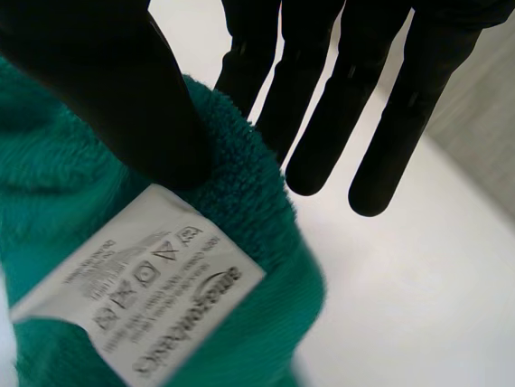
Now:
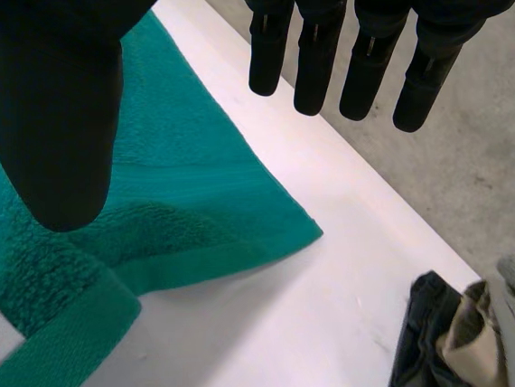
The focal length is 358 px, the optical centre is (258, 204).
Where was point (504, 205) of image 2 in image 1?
out of view
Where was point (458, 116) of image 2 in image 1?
out of view
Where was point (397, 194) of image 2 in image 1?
out of view
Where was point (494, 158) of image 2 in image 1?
out of view
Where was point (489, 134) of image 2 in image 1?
out of view
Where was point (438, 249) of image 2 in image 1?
out of view
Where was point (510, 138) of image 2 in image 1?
out of view
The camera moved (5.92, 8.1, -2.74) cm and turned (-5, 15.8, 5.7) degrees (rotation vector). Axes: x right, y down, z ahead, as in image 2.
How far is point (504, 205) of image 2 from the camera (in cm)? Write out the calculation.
In image 1: out of view, so can't triangulate
Estimated depth ≈ 56.1 cm
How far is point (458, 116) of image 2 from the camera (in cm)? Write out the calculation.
In image 1: out of view, so can't triangulate
Estimated depth ≈ 55.5 cm
